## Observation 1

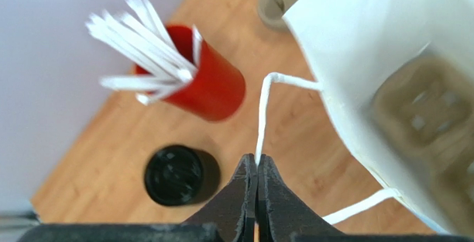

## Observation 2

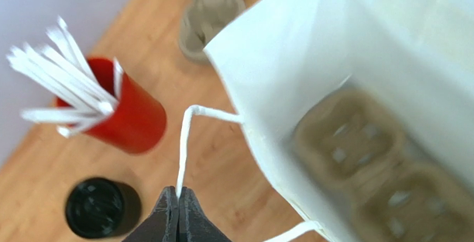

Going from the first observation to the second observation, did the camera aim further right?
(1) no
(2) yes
2
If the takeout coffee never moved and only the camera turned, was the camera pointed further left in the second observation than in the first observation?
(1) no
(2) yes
1
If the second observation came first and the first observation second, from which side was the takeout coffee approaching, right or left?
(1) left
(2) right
1
